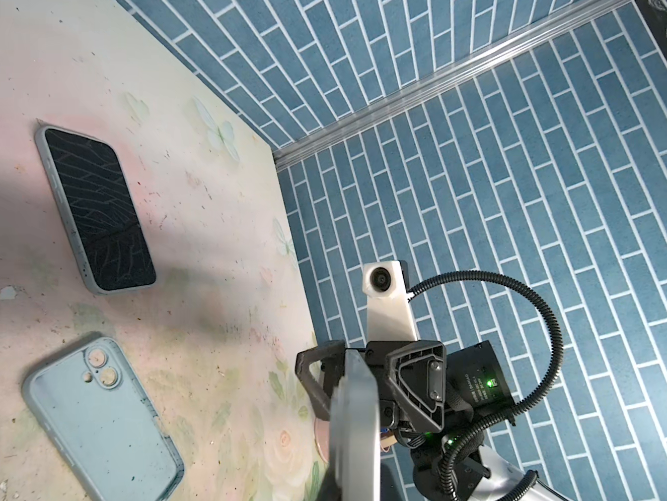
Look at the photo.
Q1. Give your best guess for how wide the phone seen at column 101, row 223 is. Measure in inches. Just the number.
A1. 2.8

